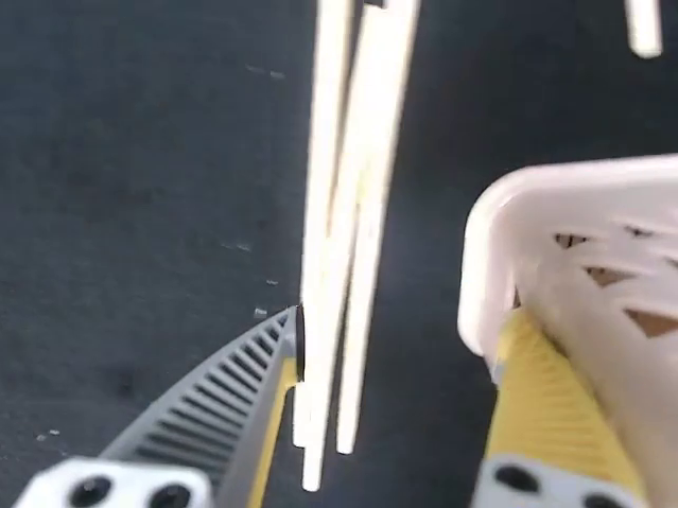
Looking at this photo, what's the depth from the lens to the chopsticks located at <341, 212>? 6.1 inches
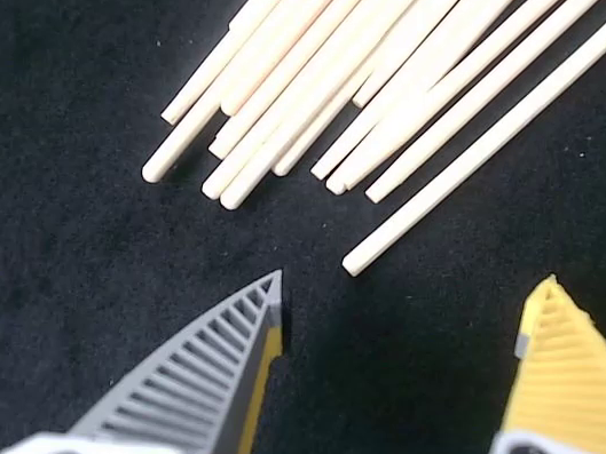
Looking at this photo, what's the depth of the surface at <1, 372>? 6.5 inches
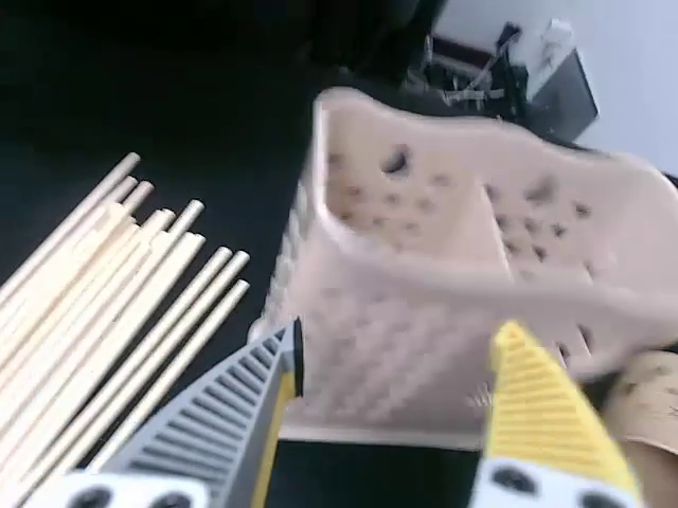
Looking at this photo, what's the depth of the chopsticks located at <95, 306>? 10.5 inches
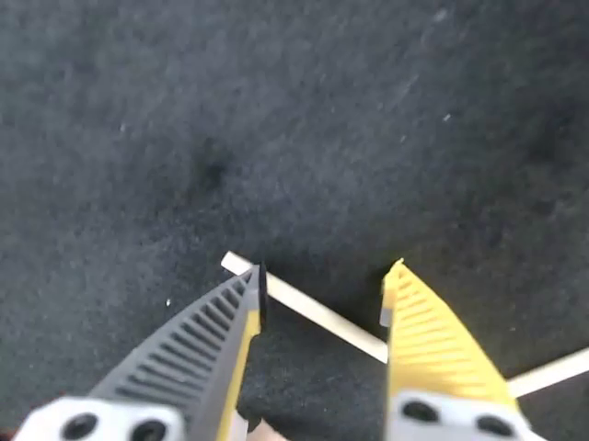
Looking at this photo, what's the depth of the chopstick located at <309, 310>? 5.1 inches
